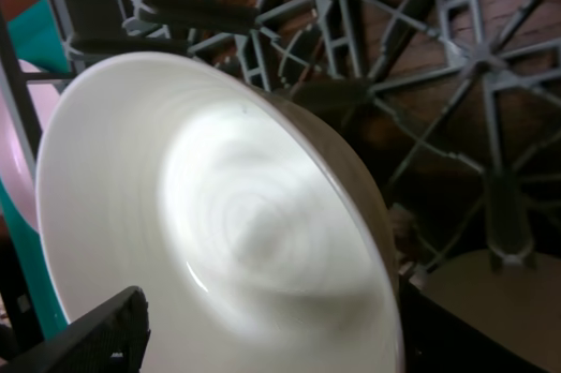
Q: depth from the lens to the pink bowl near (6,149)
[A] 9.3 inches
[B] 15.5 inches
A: [B] 15.5 inches
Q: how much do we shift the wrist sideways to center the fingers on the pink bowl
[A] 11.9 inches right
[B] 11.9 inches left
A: [B] 11.9 inches left
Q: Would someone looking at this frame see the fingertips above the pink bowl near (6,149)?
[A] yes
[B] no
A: [B] no
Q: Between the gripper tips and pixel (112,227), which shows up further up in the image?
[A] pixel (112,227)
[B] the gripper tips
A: [A] pixel (112,227)
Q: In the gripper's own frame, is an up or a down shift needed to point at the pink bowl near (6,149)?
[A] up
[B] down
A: [B] down
